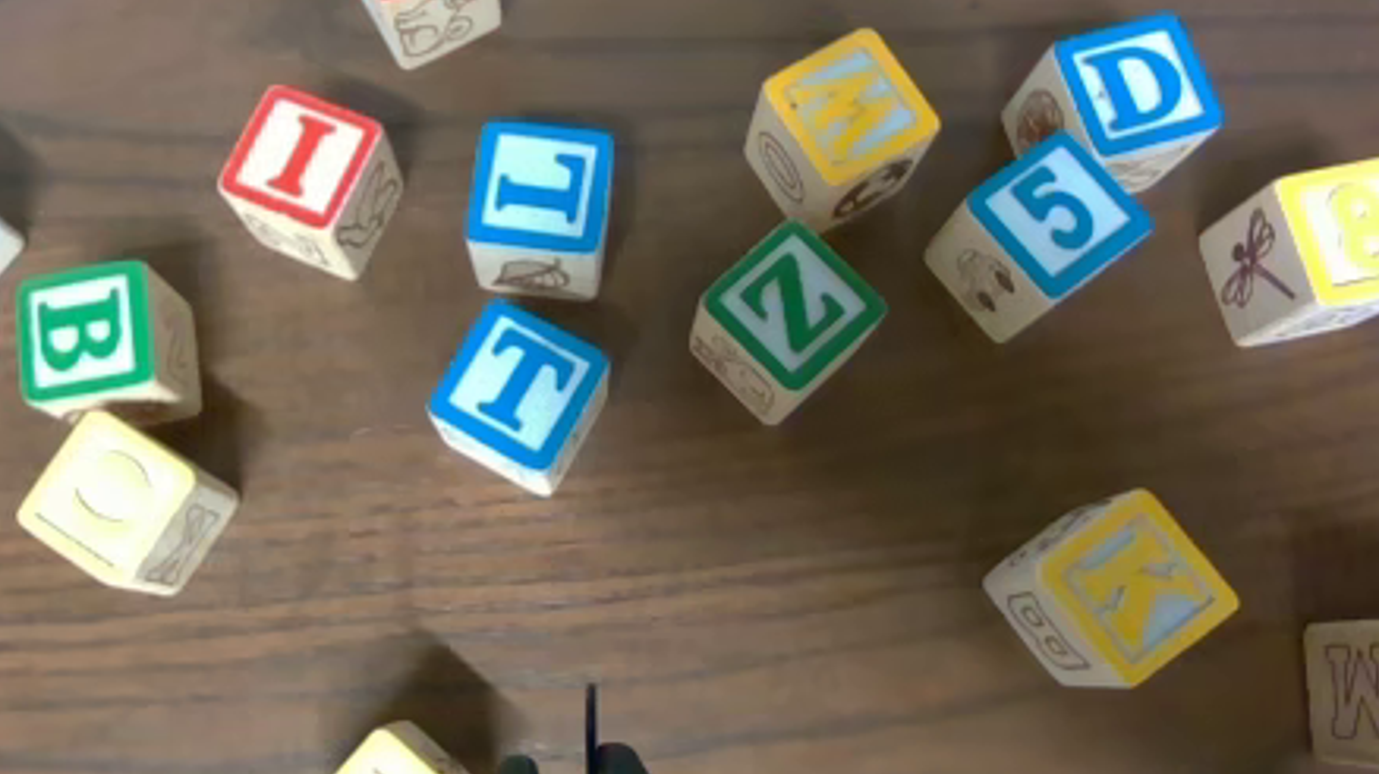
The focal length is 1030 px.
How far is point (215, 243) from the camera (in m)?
0.26
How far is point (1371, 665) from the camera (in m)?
0.21
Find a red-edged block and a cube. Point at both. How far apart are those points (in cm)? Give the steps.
Red-edged block: at (310, 174), depth ≈ 23.1 cm
Cube: at (1323, 253), depth ≈ 21.7 cm
Gap across the image ≈ 22.2 cm
Depth gap = 23.1 - 21.7 = 1.4 cm
Total distance = √(gap across the image² + depth gap²) = √(22.2² + 1.4²) = 22.2 cm
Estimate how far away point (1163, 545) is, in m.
0.21
